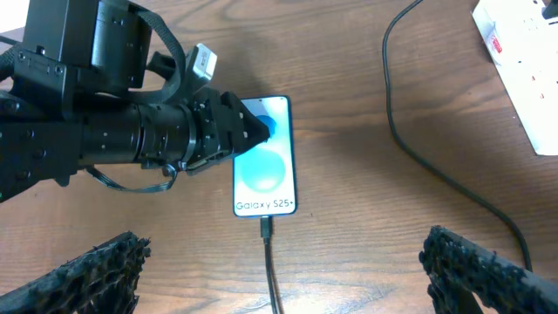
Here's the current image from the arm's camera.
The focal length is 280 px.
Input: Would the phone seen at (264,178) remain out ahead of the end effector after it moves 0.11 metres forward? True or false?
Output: True
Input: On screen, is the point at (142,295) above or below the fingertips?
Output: Below
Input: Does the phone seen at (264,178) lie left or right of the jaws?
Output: Left
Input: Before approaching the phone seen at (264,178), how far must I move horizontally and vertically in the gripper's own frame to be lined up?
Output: Left 0.016 metres and down 0.099 metres
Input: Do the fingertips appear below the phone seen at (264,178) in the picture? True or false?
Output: True
